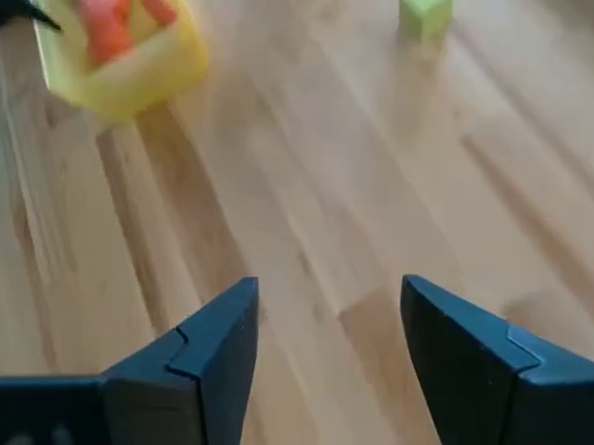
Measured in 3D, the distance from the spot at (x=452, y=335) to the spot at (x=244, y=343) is 42 millimeters.
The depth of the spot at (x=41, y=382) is 36 millimeters.
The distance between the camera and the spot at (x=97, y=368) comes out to 310 millimeters.
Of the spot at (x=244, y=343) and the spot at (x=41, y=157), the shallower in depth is the spot at (x=244, y=343).
